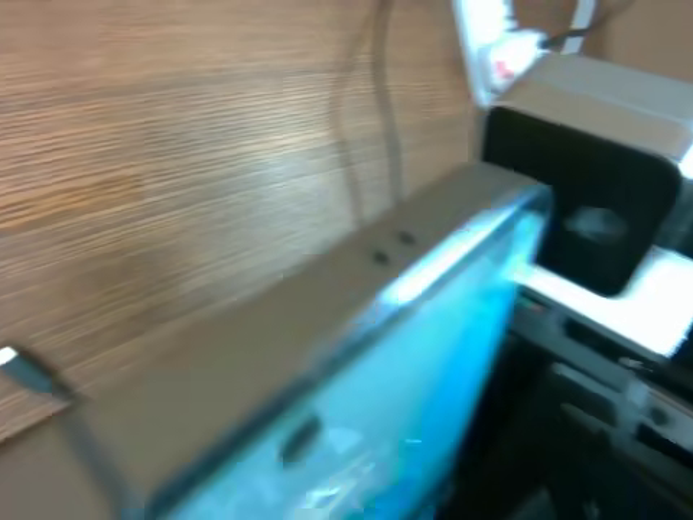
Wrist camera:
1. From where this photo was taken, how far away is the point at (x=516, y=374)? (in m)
0.120 m
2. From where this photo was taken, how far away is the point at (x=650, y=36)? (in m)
0.691 m
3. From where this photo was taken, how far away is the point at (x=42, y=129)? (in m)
0.226 m
